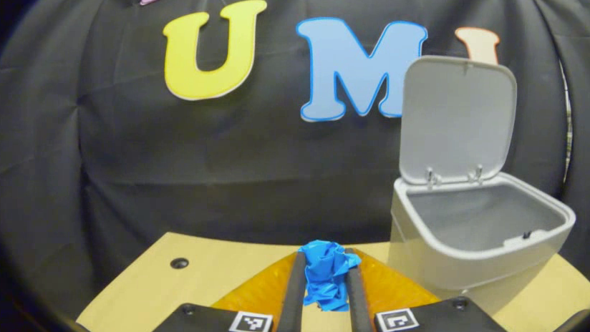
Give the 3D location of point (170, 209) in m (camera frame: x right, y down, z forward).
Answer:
(-0.426, 0.170, 0.683)

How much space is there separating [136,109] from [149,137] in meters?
0.12

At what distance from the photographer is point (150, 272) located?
0.45m

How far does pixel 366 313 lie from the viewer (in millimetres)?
69

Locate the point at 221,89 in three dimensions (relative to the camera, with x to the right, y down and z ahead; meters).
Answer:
(-0.208, -0.236, 0.577)

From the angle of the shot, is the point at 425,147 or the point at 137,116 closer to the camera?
the point at 425,147

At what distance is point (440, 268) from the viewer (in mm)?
160

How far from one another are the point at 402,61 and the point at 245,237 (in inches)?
29.74

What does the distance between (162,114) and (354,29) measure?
2.046 feet

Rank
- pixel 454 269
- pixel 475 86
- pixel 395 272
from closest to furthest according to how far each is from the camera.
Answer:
pixel 395 272
pixel 454 269
pixel 475 86

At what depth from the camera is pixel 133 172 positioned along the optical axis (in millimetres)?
652

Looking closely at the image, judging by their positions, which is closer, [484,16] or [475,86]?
[475,86]

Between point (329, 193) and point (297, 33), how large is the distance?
0.51 m

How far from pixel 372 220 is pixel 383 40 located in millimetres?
598

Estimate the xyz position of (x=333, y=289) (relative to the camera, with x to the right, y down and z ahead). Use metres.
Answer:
(0.020, 0.082, 0.113)

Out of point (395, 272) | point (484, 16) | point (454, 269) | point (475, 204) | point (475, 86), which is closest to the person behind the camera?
point (395, 272)

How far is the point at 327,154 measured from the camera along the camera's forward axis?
1.981 ft

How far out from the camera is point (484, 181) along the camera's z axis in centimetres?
29.7

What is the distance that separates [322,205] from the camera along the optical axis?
0.65m

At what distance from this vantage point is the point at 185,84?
57.4cm

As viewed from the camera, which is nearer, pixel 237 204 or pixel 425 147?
pixel 425 147

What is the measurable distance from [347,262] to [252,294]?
0.06m

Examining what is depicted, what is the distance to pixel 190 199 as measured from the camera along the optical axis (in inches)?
26.24
